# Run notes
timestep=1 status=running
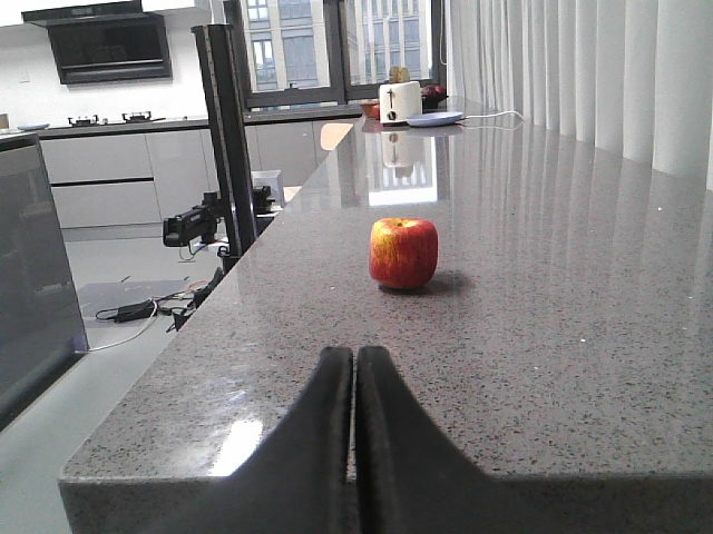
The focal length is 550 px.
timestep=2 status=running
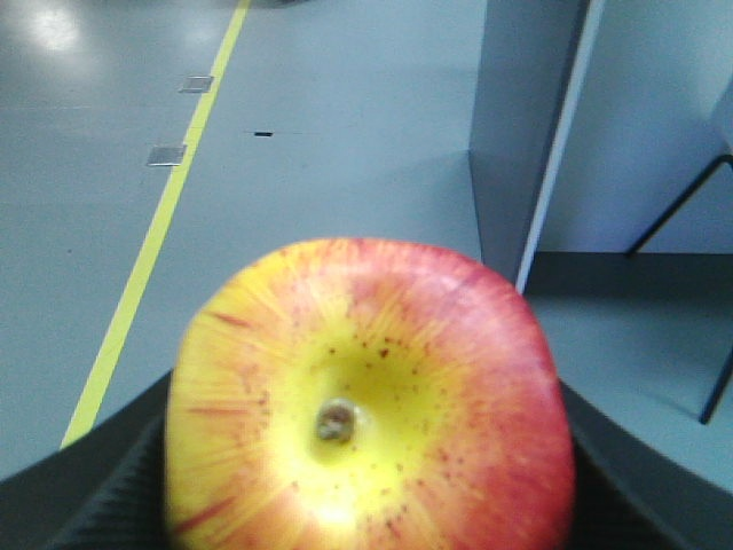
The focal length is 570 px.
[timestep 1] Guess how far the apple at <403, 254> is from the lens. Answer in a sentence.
The depth of the apple at <403, 254> is 0.50m.

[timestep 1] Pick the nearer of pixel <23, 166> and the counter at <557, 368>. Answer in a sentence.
Between pixel <23, 166> and the counter at <557, 368>, the one closer to the camera is the counter at <557, 368>.

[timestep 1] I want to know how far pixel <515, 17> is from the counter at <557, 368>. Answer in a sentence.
A straight line from pixel <515, 17> to the counter at <557, 368> would be 2.00m long.

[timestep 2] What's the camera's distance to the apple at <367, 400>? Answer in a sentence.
The apple at <367, 400> is at a depth of 0.09m.

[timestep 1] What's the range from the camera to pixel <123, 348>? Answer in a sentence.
Pixel <123, 348> lies at roughly 2.41m from the camera.

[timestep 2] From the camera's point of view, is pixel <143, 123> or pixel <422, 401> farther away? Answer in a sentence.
Out of pixel <422, 401> and pixel <143, 123>, the one further from the camera is pixel <143, 123>.

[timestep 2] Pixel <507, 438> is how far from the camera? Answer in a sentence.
As far as I can tell, pixel <507, 438> is 0.09m from the camera.

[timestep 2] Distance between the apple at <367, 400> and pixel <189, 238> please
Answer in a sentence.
distance from the apple at <367, 400> to pixel <189, 238> is roughly 1.72m

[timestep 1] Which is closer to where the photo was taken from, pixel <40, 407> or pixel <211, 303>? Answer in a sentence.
For pixel <40, 407> versus pixel <211, 303>, closer to the camera is pixel <211, 303>.

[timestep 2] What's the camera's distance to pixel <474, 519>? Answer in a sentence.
In camera coordinates, pixel <474, 519> has a depth of 0.08m.

